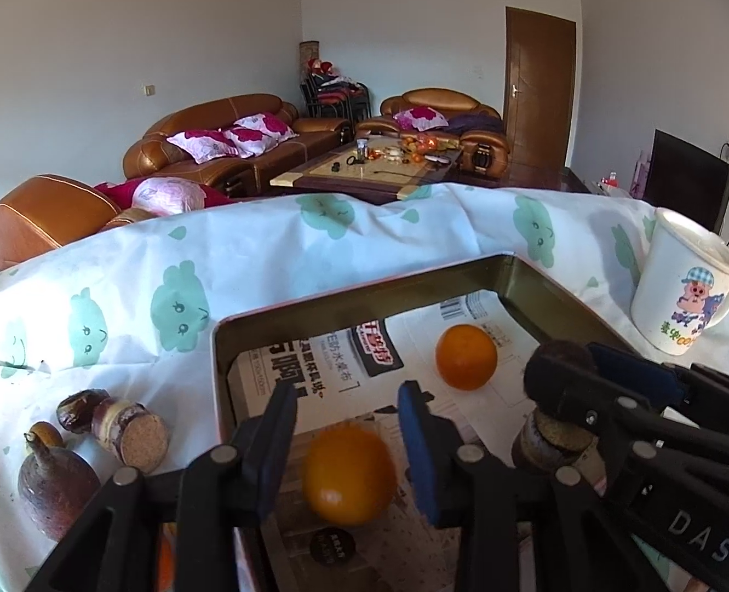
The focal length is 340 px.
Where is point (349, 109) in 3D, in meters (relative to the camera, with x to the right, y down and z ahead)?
(-0.152, -2.171, 3.478)

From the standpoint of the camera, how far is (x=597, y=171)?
9.053 ft

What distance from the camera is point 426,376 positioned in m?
0.189

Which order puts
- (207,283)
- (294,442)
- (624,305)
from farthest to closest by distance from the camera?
(624,305), (207,283), (294,442)

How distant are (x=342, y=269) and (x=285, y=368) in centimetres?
7.8

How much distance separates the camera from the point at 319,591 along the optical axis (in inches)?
3.67

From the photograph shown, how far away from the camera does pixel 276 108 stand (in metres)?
3.050

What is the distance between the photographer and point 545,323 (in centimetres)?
20.5

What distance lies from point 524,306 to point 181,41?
10.742 feet

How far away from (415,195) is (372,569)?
0.289 m

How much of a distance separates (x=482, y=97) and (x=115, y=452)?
4.463m

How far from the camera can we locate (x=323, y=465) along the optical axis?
0.109 m

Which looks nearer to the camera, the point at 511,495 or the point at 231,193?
the point at 511,495

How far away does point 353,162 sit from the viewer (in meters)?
1.745

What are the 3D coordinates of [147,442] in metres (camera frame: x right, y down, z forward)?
(-0.108, 0.073, 0.130)

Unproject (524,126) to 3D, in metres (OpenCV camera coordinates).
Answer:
(2.051, -2.154, 3.514)

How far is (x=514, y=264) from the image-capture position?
21.8 centimetres

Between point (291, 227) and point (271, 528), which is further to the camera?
point (291, 227)

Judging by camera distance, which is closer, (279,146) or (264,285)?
(264,285)

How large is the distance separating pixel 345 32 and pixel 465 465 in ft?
15.644

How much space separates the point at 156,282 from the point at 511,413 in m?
0.242

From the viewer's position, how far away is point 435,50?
3.240 m

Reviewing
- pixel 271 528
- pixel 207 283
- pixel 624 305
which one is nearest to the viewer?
pixel 271 528
